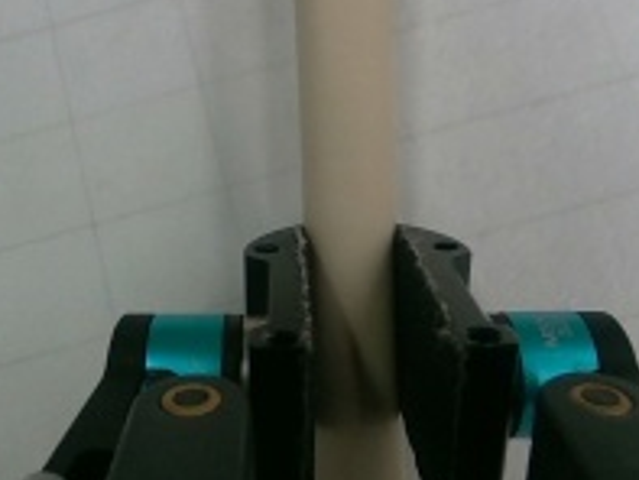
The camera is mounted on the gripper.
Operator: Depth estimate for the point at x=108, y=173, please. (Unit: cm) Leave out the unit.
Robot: 11.9
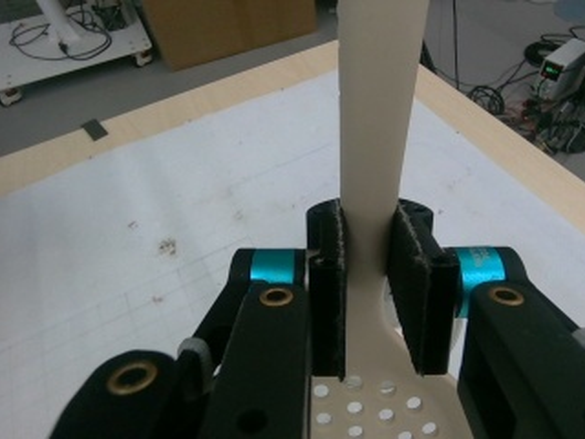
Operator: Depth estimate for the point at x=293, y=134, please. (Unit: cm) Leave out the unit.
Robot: 47.1
